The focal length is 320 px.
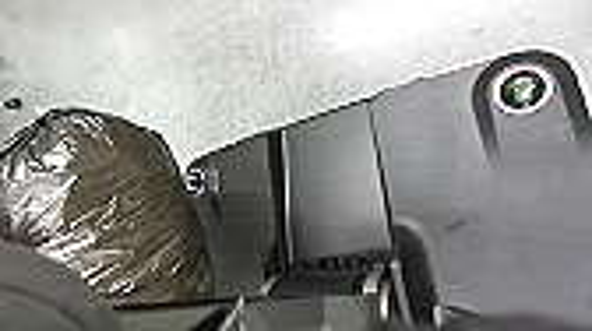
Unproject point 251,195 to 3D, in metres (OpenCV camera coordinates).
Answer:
(-0.077, 0.054, 0.566)

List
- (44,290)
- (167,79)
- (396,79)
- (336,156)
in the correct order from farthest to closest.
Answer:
(167,79)
(396,79)
(336,156)
(44,290)

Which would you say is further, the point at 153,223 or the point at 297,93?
the point at 297,93

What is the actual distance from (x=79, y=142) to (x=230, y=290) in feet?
1.189

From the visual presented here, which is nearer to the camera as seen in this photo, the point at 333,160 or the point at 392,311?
the point at 392,311

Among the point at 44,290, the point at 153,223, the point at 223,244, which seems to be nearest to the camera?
the point at 44,290

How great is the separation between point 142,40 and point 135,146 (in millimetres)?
981

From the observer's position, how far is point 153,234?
0.349 m

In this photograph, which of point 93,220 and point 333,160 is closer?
point 93,220

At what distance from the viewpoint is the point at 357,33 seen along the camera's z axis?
0.745 m

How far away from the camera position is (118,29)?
1224 mm

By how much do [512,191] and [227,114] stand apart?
763 millimetres

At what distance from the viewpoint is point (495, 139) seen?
1.207 feet

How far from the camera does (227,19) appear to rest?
0.942 metres

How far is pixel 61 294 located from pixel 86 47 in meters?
1.496

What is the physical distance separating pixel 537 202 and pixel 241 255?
43.5 centimetres

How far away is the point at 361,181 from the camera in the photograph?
493mm

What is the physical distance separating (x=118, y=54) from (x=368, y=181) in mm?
1174

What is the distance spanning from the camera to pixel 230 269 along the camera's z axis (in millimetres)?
572

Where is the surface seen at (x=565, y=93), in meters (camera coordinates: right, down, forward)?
(0.289, -0.077, 0.340)

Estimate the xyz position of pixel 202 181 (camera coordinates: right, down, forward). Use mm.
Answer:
(-180, 31, 620)

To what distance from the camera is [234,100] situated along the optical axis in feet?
3.061

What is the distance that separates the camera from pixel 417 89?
0.424 meters
